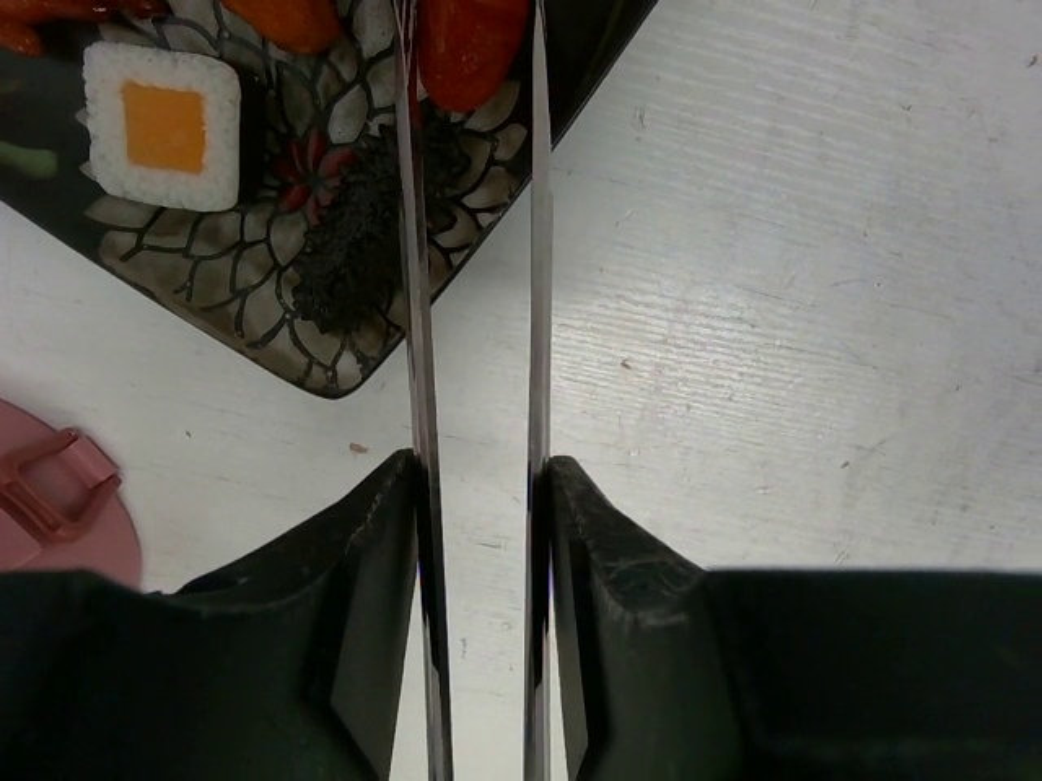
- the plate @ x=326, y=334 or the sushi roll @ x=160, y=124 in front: sushi roll
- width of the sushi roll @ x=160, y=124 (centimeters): 4
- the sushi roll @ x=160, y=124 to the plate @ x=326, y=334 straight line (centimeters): 7
